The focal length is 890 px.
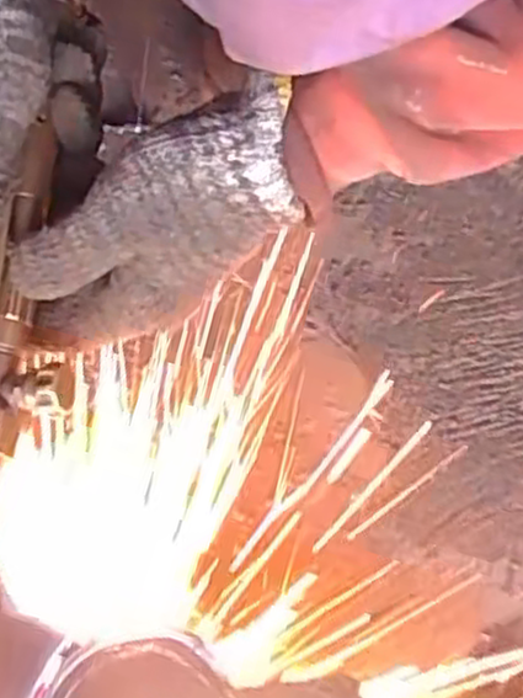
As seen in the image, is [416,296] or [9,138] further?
[416,296]

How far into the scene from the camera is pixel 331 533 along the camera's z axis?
18.42 inches

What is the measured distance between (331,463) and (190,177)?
183 millimetres

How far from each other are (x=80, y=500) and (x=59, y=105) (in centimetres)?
20.6

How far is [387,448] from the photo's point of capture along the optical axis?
48.2 cm

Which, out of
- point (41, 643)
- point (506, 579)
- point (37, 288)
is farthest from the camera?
point (506, 579)

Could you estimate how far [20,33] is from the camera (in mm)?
373

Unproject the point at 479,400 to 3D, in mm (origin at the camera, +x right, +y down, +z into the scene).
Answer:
(113, 25, 485)

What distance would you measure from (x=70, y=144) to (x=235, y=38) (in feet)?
0.489

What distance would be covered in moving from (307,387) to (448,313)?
0.289ft

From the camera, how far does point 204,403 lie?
487mm

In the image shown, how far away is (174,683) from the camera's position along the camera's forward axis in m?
0.414

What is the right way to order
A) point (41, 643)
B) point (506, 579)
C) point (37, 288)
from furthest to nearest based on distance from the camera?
point (506, 579), point (41, 643), point (37, 288)

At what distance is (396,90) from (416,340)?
195 millimetres

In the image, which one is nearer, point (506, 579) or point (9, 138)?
point (9, 138)

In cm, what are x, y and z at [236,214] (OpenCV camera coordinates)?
(-1.0, -5.4, 34.9)

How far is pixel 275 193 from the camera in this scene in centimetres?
34.1

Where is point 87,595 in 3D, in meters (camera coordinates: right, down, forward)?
(-0.087, 0.119, 0.465)

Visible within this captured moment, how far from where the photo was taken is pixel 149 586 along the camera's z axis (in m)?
0.463

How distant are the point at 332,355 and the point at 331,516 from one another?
0.084 meters

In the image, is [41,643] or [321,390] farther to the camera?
[321,390]

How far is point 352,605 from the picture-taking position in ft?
1.504

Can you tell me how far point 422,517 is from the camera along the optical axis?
18.56 inches
